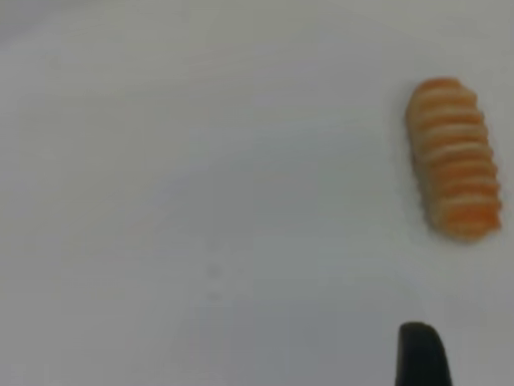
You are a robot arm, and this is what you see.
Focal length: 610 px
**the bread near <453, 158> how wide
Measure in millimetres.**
65

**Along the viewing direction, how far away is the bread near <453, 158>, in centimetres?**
49.4

